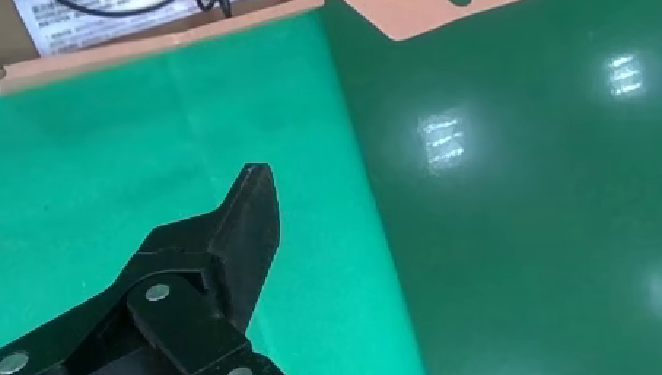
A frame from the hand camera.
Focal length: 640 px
### Need depth of point (174,315) from the camera.
0.101 m

### Give me the direct distance from point (178,120) to point (190,333).
0.317 m

### Which one is closer to the lens, point (190,333) or point (255,82), in this image?
Point (190,333)

### Guess how far point (178,120) is from the lens.
0.399 m

### Camera-to-point (201,126) range?
0.405 m

### Please report the distance between the lens and point (462,270).
0.492 m

